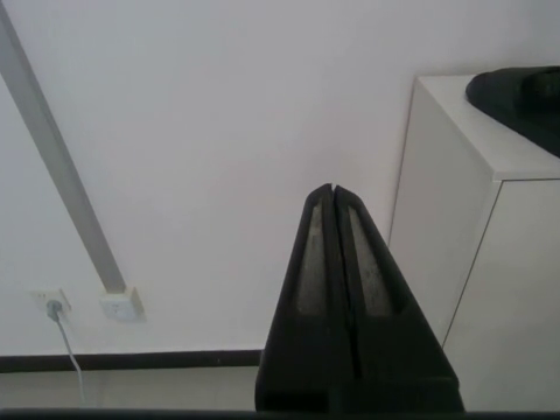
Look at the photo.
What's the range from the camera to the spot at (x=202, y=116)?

50.0 cm

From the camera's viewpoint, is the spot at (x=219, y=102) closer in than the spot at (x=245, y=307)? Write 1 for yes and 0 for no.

1

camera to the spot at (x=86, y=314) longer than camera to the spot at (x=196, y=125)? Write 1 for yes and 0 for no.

1

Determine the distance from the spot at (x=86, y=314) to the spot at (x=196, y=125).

44.8 cm

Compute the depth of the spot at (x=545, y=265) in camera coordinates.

33.9 cm

